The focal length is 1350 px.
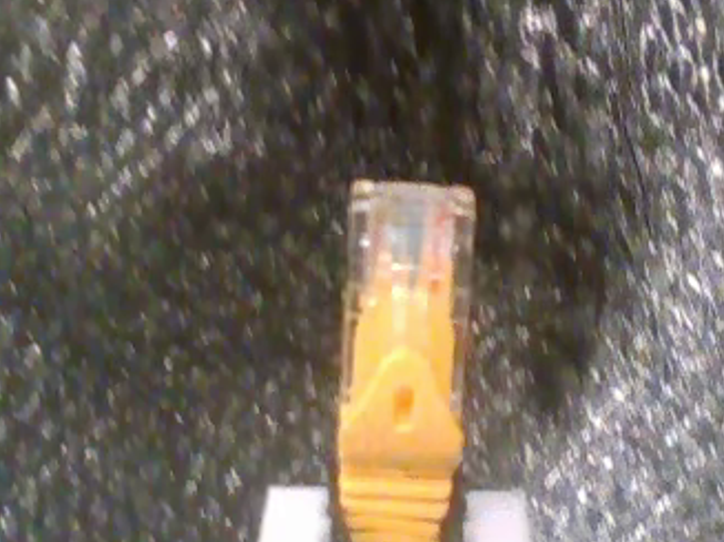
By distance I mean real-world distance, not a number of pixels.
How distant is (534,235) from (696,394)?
61 mm

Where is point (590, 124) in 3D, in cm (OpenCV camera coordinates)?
(6.1, -3.9, 35.8)

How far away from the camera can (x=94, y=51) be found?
0.366 m

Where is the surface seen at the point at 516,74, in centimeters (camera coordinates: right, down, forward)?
(4.1, -5.3, 35.8)

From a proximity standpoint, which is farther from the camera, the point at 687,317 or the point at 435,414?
the point at 687,317

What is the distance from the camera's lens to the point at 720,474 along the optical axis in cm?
36.2

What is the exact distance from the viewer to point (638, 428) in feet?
1.190

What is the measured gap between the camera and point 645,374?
362 millimetres

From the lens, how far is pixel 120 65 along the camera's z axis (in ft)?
1.199

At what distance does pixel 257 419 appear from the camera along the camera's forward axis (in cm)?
36.9

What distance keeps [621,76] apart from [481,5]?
0.042m

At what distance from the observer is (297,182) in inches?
14.36

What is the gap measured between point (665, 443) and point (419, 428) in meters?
0.251

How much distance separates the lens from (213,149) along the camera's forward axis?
0.366m

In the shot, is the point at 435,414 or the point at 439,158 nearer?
the point at 435,414

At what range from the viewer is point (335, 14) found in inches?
14.18

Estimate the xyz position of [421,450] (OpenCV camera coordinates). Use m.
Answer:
(0.006, 0.017, 0.127)

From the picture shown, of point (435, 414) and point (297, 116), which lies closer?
point (435, 414)

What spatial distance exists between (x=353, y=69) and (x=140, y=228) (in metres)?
0.072

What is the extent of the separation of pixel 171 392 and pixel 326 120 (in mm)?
85
